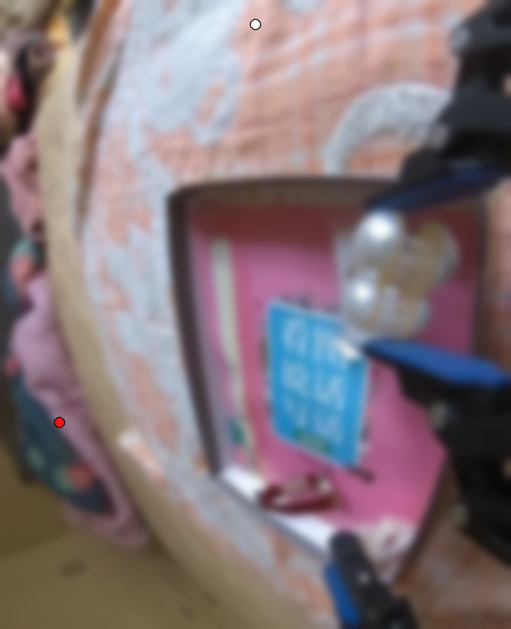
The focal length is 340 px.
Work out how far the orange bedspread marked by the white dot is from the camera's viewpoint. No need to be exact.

17 centimetres

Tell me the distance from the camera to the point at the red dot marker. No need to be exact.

124 centimetres

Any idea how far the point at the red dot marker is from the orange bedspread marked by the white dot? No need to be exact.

151 centimetres

